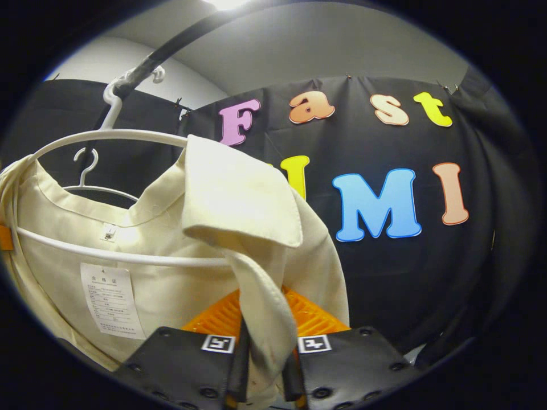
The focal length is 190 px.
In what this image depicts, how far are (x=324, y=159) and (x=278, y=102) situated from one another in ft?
1.726

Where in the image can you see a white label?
(110, 298)

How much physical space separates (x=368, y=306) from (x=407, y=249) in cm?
33.1

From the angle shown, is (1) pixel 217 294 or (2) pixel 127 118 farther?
(2) pixel 127 118

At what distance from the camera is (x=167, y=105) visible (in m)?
1.136

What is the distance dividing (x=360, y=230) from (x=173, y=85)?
209.0cm

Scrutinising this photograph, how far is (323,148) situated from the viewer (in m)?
0.804

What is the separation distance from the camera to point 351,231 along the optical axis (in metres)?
0.690

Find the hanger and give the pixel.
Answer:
[115,136]

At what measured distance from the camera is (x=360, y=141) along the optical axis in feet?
2.396

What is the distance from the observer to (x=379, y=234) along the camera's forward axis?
635 mm

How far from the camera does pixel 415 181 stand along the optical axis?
0.594 meters

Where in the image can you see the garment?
[241,210]

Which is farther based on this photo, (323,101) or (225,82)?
(225,82)

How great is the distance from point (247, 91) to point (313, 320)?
1375 mm

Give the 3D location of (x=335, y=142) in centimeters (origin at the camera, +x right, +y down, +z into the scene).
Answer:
(29.3, -33.6, 78.2)

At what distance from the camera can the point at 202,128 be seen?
47.22 inches

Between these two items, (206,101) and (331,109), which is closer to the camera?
(331,109)

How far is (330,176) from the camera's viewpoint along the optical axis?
773 mm

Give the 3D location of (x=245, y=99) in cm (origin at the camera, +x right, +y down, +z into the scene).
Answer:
(-17.6, -80.7, 103.5)
